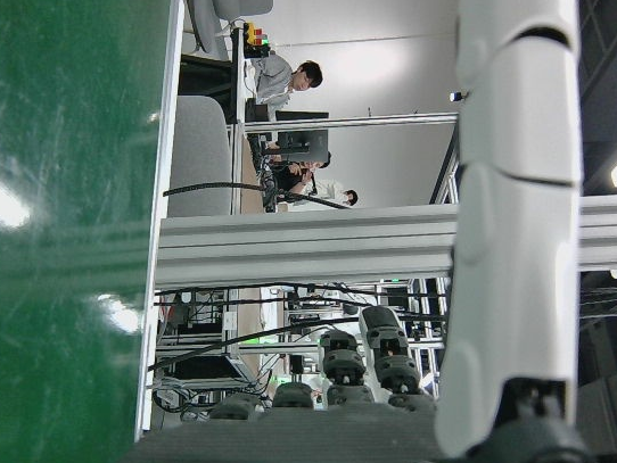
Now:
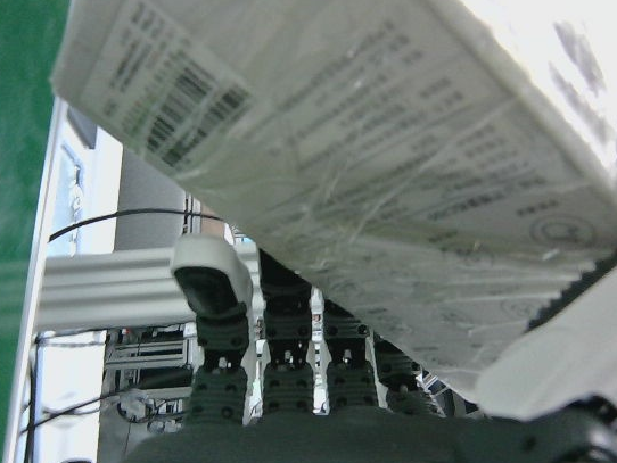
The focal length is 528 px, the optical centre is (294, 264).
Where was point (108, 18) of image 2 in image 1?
out of view
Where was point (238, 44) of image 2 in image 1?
out of view
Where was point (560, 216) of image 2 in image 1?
out of view
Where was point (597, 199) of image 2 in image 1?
out of view
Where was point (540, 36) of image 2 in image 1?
out of view
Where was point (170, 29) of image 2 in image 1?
out of view
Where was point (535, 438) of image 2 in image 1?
on the gripper
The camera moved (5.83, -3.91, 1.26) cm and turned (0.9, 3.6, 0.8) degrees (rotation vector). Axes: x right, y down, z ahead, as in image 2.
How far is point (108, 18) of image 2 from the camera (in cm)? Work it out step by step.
In image 1: out of view, so can't triangulate
Depth ~ 8.6 cm
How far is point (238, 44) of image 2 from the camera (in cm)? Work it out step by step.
In image 1: out of view, so can't triangulate
Depth ~ 8.3 cm
